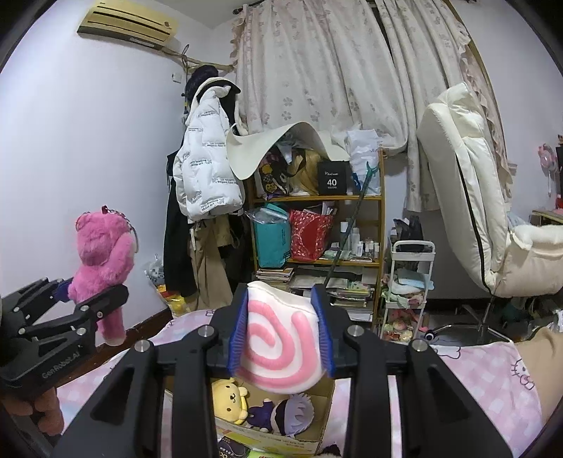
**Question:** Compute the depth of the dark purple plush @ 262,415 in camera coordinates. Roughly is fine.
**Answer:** 10 inches

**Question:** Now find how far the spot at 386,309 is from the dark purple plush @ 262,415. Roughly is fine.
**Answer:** 31 inches

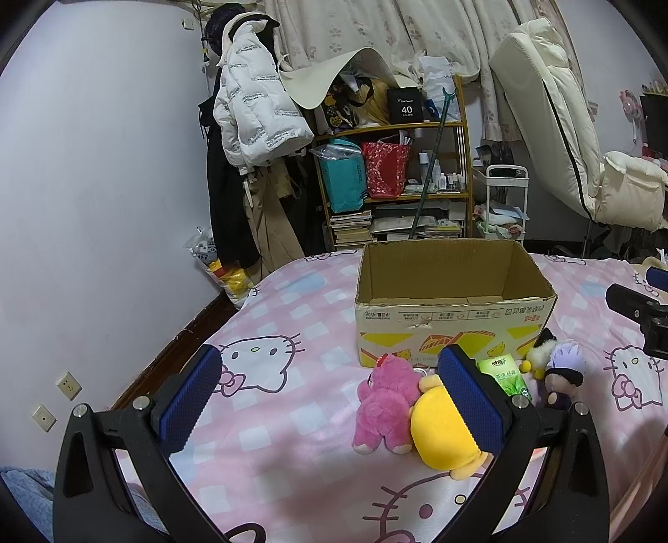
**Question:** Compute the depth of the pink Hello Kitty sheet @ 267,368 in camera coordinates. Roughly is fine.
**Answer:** 14 inches

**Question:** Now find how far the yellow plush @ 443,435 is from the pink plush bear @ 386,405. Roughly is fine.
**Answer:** 3 inches

